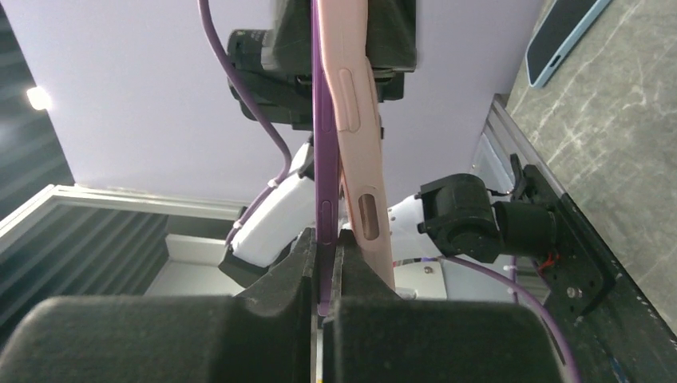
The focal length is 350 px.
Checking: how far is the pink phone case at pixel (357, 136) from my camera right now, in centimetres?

about 10.3 cm

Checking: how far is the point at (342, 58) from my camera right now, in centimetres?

about 9.6 cm

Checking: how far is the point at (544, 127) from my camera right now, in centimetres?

about 44.6 cm

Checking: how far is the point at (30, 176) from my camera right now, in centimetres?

about 219.3 cm

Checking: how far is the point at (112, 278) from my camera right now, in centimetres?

about 312.6 cm

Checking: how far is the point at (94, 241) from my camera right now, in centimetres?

about 283.4 cm

